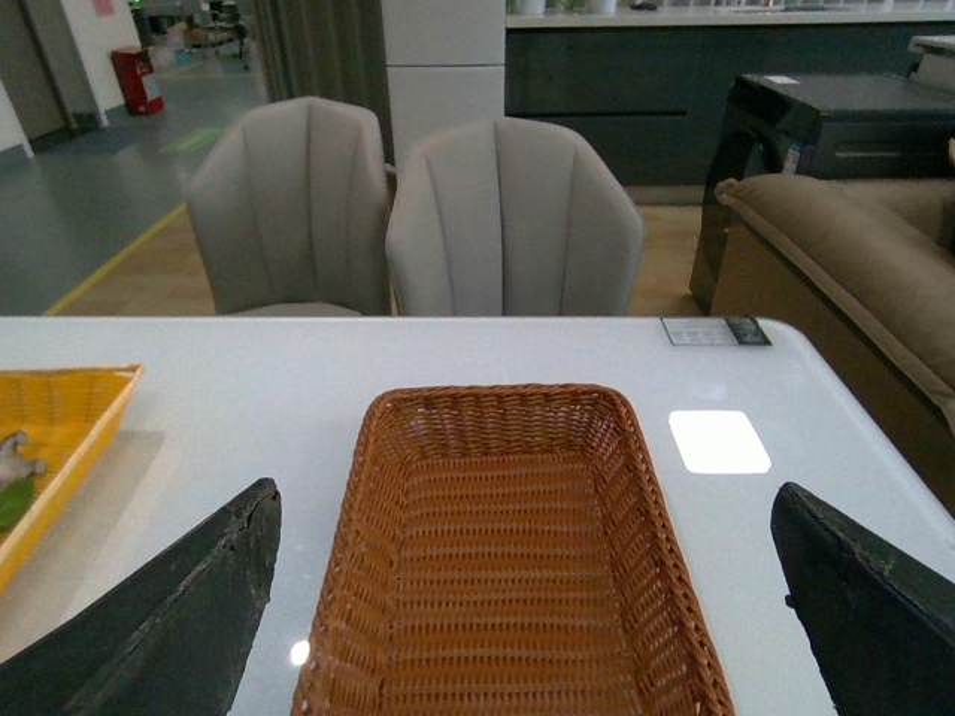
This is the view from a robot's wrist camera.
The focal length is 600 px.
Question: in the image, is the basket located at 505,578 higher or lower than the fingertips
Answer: lower

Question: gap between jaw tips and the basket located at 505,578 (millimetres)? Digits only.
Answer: 390

